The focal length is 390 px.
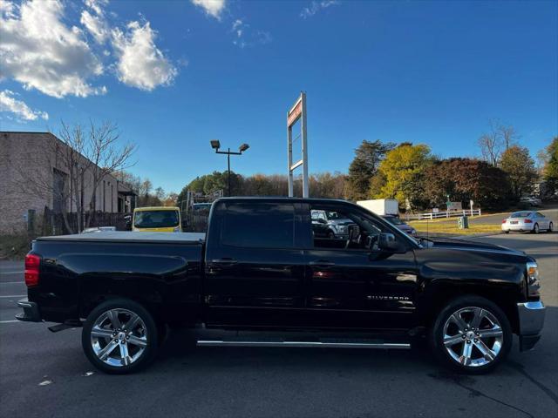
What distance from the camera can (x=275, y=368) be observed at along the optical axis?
4301 millimetres

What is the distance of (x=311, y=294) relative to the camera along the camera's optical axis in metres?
4.18

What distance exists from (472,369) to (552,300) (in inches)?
185

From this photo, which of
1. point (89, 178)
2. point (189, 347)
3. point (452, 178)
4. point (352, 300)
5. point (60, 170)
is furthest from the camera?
point (452, 178)

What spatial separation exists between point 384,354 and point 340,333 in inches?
32.0

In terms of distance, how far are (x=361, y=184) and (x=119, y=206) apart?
4287cm

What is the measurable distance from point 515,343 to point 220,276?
4.09m

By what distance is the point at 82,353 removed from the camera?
4844 mm

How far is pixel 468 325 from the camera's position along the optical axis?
4172 millimetres

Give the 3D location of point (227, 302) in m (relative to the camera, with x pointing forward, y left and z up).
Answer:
(4.22, 0.56, -1.03)

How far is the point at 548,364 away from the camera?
438 centimetres

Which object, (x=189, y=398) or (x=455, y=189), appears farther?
(x=455, y=189)

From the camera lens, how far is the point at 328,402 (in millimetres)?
3514

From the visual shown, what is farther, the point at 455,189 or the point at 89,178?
the point at 455,189

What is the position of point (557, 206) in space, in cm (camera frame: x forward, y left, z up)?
(6038, -4362, 34)

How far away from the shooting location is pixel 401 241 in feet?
14.1

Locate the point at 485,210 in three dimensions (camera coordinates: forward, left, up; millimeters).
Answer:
(55531, -29700, -188)

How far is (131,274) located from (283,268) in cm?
167

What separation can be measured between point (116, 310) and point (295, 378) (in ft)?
6.79

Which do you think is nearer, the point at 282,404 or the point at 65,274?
the point at 282,404

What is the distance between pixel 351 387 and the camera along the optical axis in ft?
12.5

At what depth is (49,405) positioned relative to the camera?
3479 millimetres

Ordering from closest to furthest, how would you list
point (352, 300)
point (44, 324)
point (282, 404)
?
point (282, 404)
point (352, 300)
point (44, 324)
